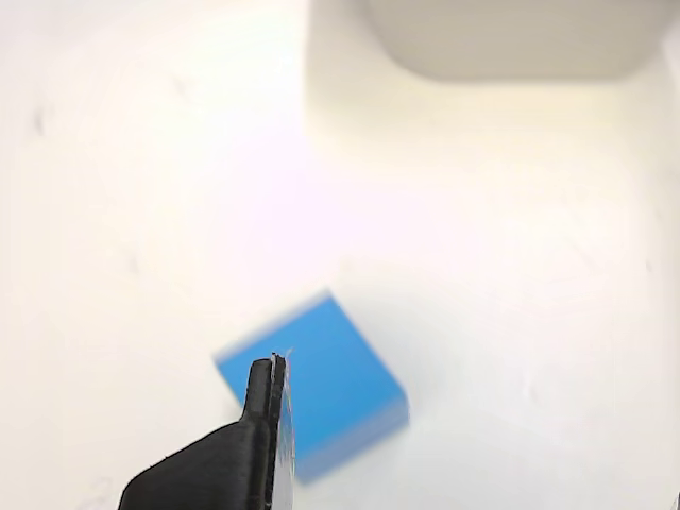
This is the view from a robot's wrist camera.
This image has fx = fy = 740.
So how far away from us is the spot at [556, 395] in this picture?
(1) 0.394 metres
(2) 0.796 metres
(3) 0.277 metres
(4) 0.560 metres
3
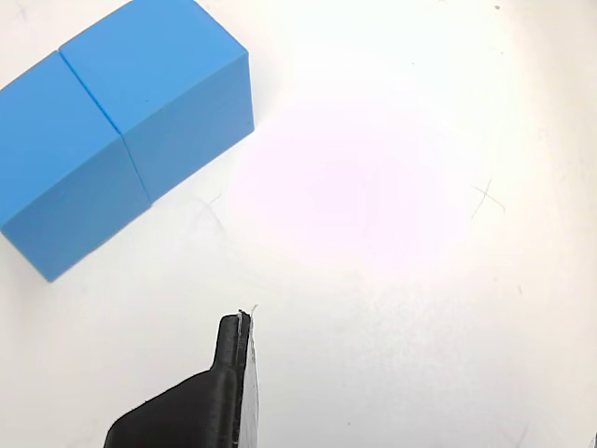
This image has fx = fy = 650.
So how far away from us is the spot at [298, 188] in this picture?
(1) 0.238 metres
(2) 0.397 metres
1
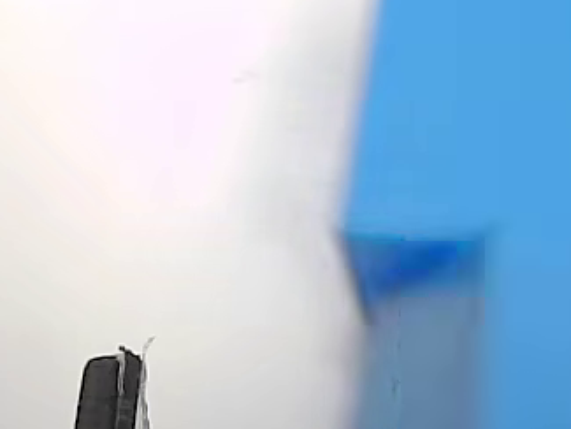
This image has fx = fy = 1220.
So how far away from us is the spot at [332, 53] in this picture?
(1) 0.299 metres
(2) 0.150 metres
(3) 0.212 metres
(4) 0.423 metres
3
